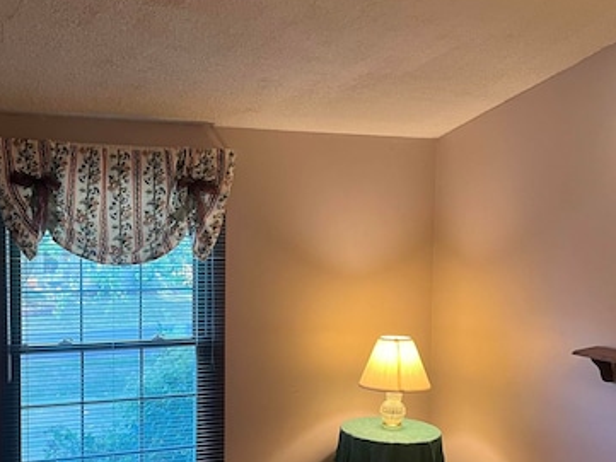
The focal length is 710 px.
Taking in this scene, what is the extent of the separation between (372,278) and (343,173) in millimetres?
601

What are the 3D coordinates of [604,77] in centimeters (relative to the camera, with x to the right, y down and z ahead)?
(121, -62, 305)

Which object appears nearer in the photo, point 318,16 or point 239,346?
point 318,16

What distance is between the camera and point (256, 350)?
3.66 m

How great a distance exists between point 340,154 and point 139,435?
1.80 m

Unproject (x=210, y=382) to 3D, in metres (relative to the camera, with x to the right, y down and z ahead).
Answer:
(-0.50, 0.78, 3.57)

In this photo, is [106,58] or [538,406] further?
[538,406]

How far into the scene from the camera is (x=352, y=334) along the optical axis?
3895 millimetres

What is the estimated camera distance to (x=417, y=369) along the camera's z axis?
3528mm

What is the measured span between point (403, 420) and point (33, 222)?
2.08 meters

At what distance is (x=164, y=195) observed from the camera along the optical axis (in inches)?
133

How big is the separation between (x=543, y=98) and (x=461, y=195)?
0.72 meters

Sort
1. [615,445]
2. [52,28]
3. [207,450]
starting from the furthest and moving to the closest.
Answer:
[207,450]
[615,445]
[52,28]

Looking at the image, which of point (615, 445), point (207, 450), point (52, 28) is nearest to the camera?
point (52, 28)

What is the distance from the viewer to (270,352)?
12.1 ft

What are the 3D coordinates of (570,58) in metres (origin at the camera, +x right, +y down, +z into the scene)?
(1.10, -0.72, 3.13)

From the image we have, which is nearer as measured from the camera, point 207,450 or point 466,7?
point 466,7

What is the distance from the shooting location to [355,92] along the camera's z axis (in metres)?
3.27

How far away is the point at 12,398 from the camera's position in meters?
3.16

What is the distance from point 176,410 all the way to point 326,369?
0.84 meters

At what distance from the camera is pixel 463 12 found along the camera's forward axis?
2587 mm

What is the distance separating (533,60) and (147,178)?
69.9 inches

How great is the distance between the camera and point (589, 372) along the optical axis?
308 cm
